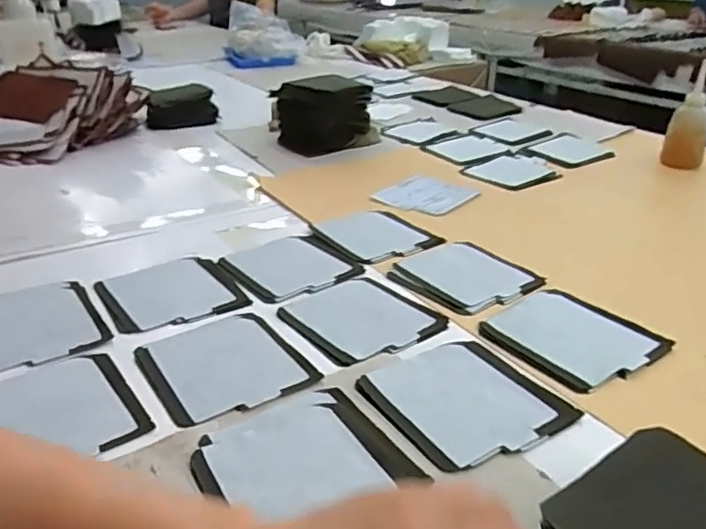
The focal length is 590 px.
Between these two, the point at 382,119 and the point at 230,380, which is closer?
the point at 230,380

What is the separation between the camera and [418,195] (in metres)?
0.942

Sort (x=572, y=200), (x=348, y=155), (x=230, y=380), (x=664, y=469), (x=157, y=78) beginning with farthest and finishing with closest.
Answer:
1. (x=157, y=78)
2. (x=348, y=155)
3. (x=572, y=200)
4. (x=230, y=380)
5. (x=664, y=469)

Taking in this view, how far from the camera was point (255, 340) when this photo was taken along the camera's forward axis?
57.9cm

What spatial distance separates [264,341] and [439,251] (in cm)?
27.8

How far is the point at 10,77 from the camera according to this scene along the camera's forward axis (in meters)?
1.179

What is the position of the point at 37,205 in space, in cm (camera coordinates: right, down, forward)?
(-46.9, -8.8, 86.8)

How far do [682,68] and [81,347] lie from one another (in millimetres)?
2007

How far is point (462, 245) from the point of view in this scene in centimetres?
75.5

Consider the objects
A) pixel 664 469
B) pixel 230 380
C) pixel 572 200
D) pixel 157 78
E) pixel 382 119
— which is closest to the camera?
pixel 664 469

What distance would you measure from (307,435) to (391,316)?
0.580ft

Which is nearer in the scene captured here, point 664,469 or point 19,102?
point 664,469

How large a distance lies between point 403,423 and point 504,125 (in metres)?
0.888

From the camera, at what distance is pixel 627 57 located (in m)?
2.045

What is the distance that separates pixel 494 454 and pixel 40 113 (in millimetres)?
1162

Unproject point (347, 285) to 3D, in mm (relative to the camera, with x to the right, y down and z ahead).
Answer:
(-6, 24, 680)

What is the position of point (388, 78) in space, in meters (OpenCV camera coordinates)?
(0.099, -0.528, 1.660)

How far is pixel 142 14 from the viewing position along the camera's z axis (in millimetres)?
2537

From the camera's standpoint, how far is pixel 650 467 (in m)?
0.369

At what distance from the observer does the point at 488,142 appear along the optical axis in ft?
3.718

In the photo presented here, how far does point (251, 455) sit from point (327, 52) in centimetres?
165.2

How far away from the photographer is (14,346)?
1.835 ft

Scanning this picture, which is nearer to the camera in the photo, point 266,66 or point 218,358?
point 218,358
